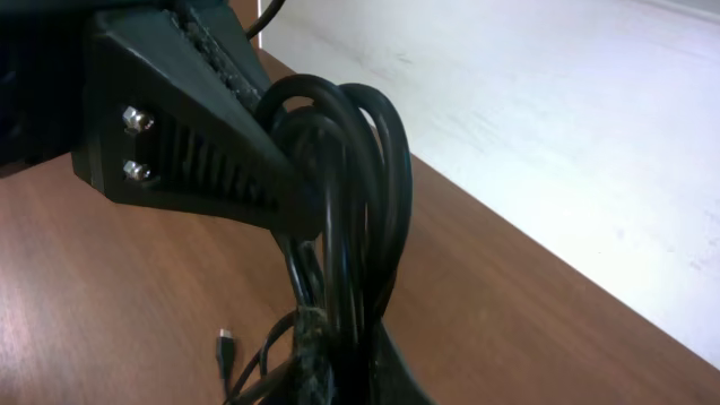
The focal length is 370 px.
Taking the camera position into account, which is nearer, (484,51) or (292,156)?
(292,156)

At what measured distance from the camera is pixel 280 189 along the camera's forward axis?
11.1 cm

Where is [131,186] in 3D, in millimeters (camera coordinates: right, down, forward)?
(-76, -5, 121)

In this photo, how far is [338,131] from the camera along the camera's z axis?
0.10 metres

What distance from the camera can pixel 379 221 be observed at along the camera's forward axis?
9.2cm

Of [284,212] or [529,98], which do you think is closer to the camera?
[284,212]

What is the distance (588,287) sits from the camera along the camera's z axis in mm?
574

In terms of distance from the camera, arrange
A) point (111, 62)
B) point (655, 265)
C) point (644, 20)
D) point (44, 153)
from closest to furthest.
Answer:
point (111, 62)
point (44, 153)
point (644, 20)
point (655, 265)

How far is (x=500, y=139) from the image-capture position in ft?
2.01

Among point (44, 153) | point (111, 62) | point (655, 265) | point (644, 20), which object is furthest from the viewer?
point (655, 265)

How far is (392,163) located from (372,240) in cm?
2.0

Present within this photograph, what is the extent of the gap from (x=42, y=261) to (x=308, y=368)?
0.57 m

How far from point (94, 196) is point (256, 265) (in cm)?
28.6

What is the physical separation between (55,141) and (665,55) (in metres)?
0.56

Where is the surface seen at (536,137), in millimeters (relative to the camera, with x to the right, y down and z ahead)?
(272, -100, 566)

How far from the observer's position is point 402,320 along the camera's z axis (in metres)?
0.48

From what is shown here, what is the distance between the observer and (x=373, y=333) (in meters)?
0.08

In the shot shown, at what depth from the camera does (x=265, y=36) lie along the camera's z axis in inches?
40.04

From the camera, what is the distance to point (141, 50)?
3.60 inches

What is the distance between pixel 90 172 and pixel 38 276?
1.522ft

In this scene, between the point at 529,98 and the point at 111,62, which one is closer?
the point at 111,62

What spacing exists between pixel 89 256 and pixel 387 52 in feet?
1.97

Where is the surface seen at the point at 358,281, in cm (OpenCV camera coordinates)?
(0.0, 1.9, 9.1)
